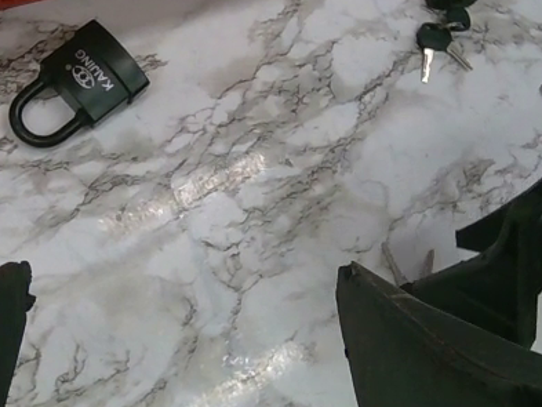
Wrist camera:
Rotate the picture 90 degrees anticlockwise: which edge, top or bottom, is the black padlock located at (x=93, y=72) now closer to?
[A] top [B] bottom

B

If we cropped this photo down to only its left half, would the black padlock still be in it?
[A] no [B] yes

B

